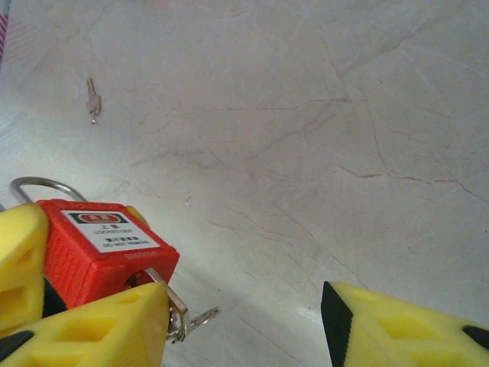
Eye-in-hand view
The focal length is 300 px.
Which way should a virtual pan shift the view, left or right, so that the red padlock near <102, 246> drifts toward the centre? left
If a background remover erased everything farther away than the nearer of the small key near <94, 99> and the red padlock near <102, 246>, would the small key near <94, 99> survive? no
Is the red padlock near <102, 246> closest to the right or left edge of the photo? left
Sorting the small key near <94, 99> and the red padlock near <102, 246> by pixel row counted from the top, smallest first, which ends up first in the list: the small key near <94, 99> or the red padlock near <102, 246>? the small key
